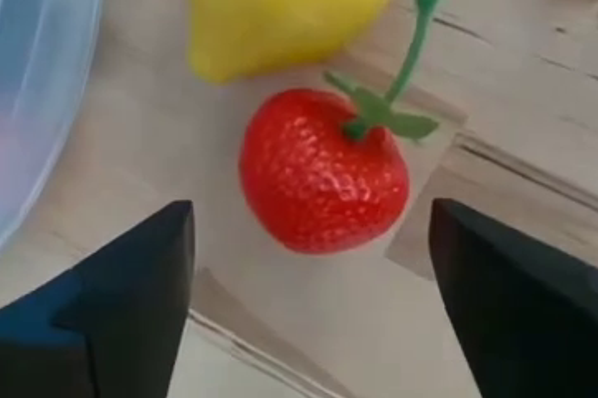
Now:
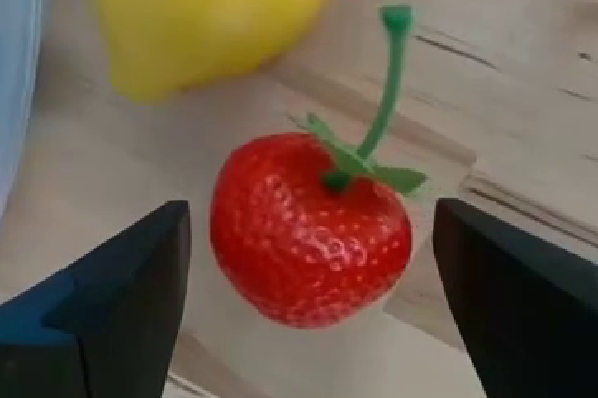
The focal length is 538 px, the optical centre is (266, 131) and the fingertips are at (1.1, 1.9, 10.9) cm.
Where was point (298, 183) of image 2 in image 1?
[322, 127]
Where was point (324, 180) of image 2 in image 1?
[344, 129]
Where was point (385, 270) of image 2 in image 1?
[385, 209]
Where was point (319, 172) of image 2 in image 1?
[341, 122]
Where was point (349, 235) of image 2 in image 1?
[358, 174]
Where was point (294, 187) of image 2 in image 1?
[318, 129]
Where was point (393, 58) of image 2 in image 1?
[419, 27]
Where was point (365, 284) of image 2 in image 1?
[366, 217]
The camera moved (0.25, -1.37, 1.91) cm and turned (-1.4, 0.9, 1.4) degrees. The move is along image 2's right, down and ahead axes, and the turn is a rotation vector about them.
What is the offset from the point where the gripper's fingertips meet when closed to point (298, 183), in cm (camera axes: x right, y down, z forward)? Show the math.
Same point in image 1: (322, 127)
Lens distortion: small
Without the rotation = (322, 127) rotated by (1.4, -0.9, -1.4) degrees = (313, 113)
Disparity in y = 113 − 183 = -70 px
Pixels from centre = 113 − 131 = -18 px
Depth = (focal length × move down − pixels from centre × move ahead) ÷ disparity = (538 × (-1.37) − (-18) × 1.91) ÷ (-70) = (-737.06 − (-34.38)) ÷ (-70) = -702.68 ÷ (-70) = 10.0 cm
Right of the camera = (x − centre x) × depth ÷ focal length = (298 − 266) × 10.0 ÷ 538 = 0.6 cm
Down from the camera = (y − centre y) × depth ÷ focal length = (183 − 131) × 10.0 ÷ 538 = 1.0 cm
Offset = (right, down, depth) − fingertips = (0.6, 1.0, 10.0) − (1.1, 1.9, 10.9) = (-0.5, -0.9, -0.9) cm
Would closing now pinch that exact spot? maybe
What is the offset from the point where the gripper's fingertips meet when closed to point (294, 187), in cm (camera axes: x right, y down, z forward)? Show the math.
Same point in image 1: (318, 129)
Lens distortion: small
Without the rotation = (318, 129) rotated by (1.4, -0.9, -1.4) degrees = (309, 115)
Disparity in y = 115 − 187 = -72 px
Pixels from centre = 115 − 131 = -16 px
Depth = (focal length × move down − pixels from centre × move ahead) ÷ disparity = (538 × (-1.37) − (-16) × 1.91) ÷ (-72) = (-737.06 − (-30.56)) ÷ (-72) = -706.5 ÷ (-72) = 9.8 cm
Right of the camera = (x − centre x) × depth ÷ focal length = (294 − 266) × 9.8 ÷ 538 = 0.5 cm
Down from the camera = (y − centre y) × depth ÷ focal length = (187 − 131) × 9.8 ÷ 538 = 1.0 cm
Offset = (right, down, depth) − fingertips = (0.5, 1.0, 9.8) − (1.1, 1.9, 10.9) = (-0.6, -0.9, -1.1) cm
Would closing now pinch that exact spot? maybe
